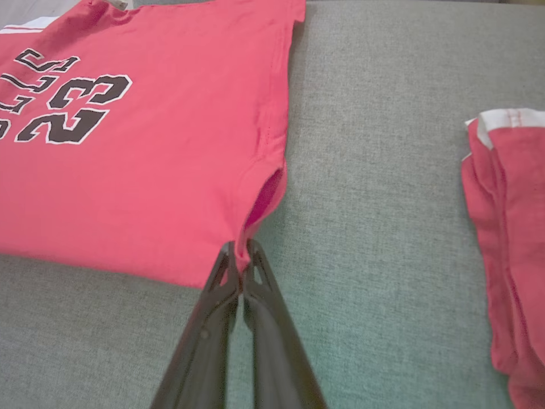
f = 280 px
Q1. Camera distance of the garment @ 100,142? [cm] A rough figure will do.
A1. 19

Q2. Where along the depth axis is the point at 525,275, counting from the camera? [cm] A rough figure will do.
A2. 13

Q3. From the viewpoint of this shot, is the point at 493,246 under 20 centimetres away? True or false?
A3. true

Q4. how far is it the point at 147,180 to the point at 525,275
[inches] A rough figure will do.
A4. 8

